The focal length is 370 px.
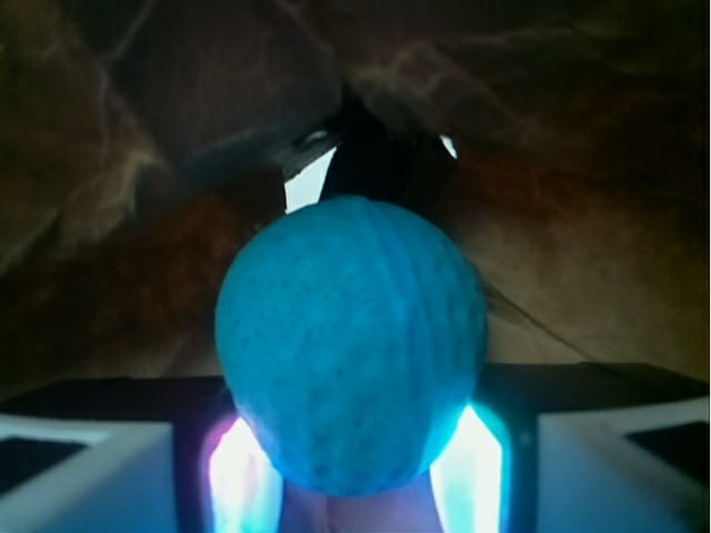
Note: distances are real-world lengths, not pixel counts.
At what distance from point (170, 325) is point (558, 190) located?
0.272 ft

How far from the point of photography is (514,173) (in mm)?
73

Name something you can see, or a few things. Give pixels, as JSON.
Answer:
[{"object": "blue ball", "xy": [350, 345]}]

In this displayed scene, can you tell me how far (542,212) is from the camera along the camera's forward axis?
0.071 metres

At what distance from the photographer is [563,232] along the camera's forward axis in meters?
0.070

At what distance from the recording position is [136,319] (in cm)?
7.1

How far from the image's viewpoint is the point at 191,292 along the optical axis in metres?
0.075

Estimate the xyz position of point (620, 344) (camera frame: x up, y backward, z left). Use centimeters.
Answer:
(-1.4, -6.5, -5.2)

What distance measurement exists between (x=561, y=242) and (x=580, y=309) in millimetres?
13

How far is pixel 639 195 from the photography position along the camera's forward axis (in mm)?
63

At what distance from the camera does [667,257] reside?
63 mm

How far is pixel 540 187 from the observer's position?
71 millimetres

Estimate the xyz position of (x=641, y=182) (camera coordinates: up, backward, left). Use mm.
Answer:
(16, -61, -54)

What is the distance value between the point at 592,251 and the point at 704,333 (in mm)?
25
